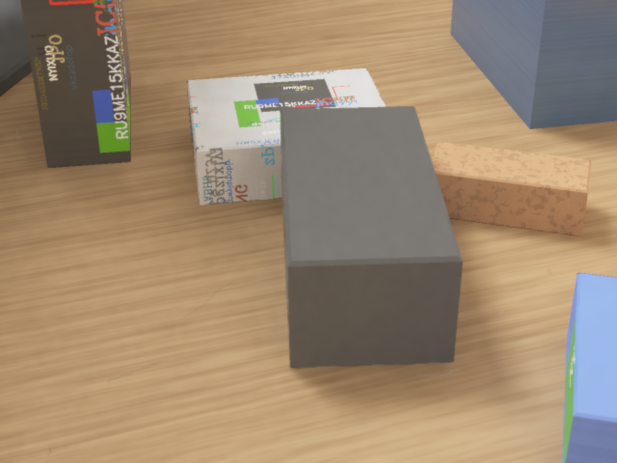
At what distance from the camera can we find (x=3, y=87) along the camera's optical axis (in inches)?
20.64

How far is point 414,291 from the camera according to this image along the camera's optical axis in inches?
12.88

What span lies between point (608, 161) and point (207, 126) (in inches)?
7.14

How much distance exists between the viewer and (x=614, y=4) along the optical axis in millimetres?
465

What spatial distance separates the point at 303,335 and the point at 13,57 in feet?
0.950

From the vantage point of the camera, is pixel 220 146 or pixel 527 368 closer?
pixel 527 368

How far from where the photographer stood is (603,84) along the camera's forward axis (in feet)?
1.595

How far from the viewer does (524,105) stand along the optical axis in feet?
1.622

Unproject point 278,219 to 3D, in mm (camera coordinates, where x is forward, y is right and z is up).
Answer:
(423, -13, 5)

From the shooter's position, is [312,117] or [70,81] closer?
[312,117]

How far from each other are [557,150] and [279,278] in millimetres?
162

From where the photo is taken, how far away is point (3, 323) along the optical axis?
36.5cm

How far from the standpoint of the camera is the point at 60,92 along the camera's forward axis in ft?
1.451

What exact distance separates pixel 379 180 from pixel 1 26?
0.312 meters

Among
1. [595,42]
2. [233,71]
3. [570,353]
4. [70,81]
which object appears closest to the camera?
[570,353]

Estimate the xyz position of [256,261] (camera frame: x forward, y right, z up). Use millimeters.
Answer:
(397, -20, -12)

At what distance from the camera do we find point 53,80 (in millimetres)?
439

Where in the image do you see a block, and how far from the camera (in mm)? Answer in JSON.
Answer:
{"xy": [365, 240], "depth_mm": 330}
